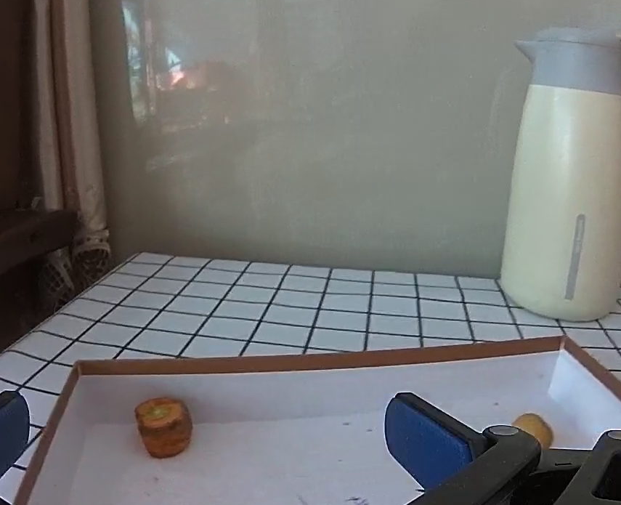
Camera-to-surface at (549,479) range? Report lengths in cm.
About 8.8 cm.
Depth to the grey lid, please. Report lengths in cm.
About 43.7 cm.
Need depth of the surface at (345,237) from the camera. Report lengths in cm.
About 66.4 cm.
